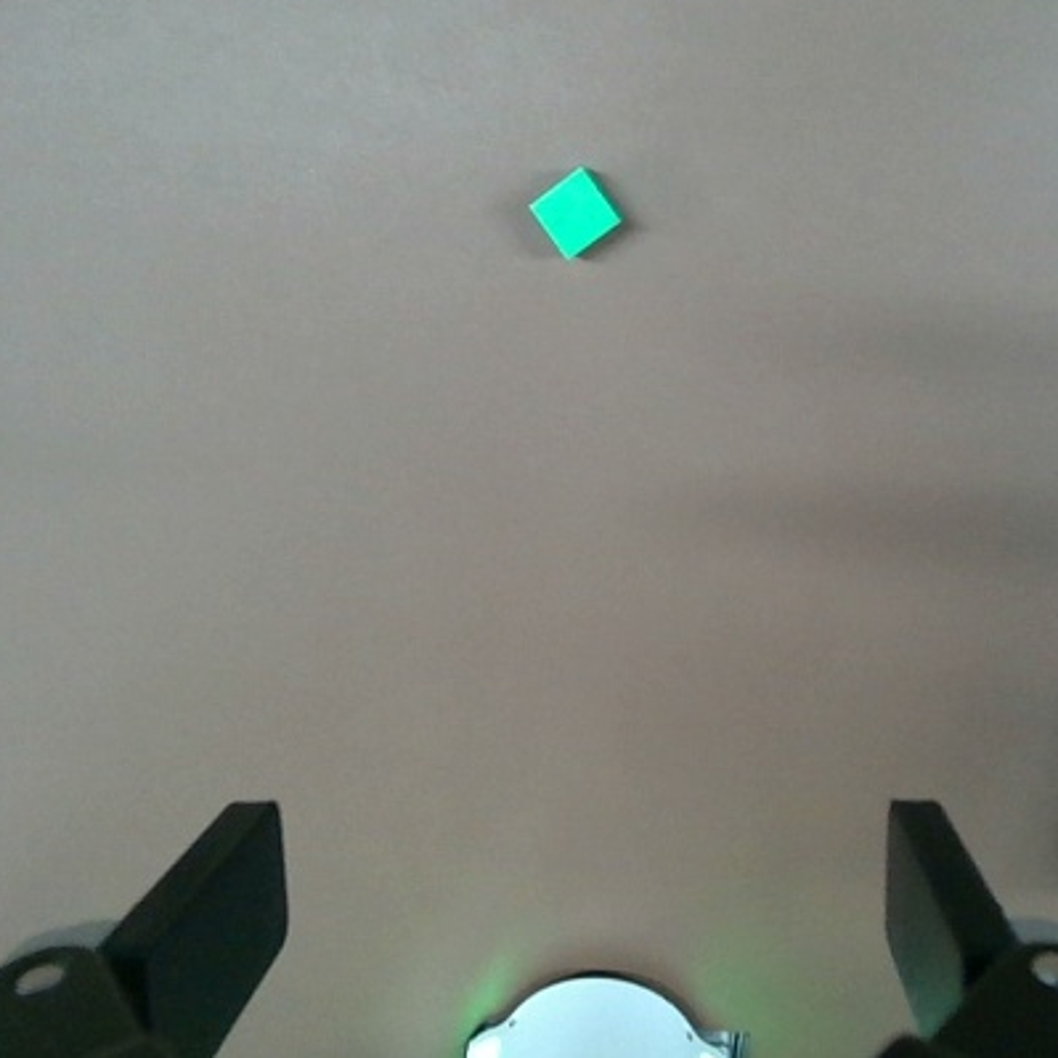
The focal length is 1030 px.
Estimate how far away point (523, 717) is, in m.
0.657
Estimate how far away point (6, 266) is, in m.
0.596
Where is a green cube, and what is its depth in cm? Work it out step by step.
Location: (576, 216)
Edges: (547, 235), (602, 194)
Apparent size = √((602 − 547)² + (235 − 194)²) = 69 px
Actual size ≈ 3.7 cm
Distance = focal length × actual size ÷ apparent size = 1030 × 3.7 ÷ 69 = 55.2 cm
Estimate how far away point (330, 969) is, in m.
0.715
